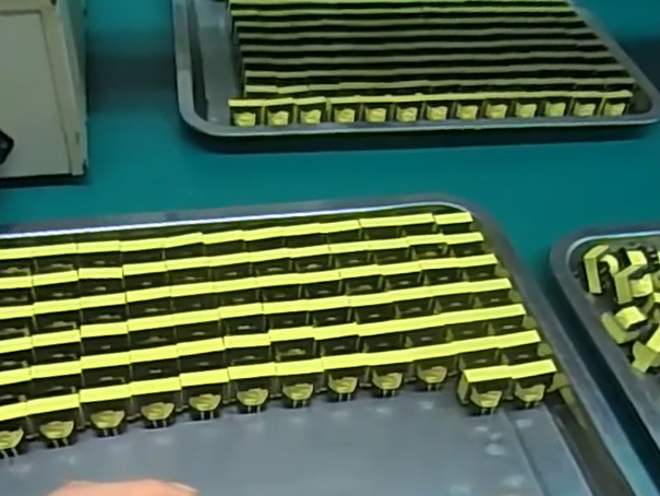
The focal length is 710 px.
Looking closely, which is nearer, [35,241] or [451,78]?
[35,241]

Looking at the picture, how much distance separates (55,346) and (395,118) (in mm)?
319

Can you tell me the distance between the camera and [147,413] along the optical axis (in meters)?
0.35

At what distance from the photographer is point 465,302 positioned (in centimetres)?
42.3

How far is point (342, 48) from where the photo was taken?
0.61 m

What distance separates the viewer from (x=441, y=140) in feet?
1.92

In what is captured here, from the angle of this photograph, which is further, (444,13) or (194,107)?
(444,13)

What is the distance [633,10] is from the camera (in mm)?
812

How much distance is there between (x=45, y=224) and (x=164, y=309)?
5.36 inches

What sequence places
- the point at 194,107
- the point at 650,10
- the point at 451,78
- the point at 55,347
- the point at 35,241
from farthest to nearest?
the point at 650,10 → the point at 451,78 → the point at 194,107 → the point at 35,241 → the point at 55,347

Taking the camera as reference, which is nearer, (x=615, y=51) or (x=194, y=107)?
(x=194, y=107)

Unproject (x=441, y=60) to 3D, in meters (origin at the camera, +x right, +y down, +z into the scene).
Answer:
(0.093, -0.158, 0.618)

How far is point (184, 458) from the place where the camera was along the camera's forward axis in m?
0.35

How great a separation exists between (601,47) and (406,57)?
0.18 m

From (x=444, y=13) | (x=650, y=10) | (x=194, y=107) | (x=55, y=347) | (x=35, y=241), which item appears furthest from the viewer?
(x=650, y=10)

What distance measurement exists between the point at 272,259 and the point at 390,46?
27.2 cm

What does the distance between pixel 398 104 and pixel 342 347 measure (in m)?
0.24

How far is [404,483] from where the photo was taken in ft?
1.14

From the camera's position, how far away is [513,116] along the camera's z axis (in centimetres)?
58.5

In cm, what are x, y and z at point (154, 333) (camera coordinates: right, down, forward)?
(-9.5, 4.6, 37.7)

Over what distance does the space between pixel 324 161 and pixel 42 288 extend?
28.9cm

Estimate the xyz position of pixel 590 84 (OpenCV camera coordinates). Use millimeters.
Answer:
(212, -132, 603)

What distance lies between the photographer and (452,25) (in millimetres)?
656
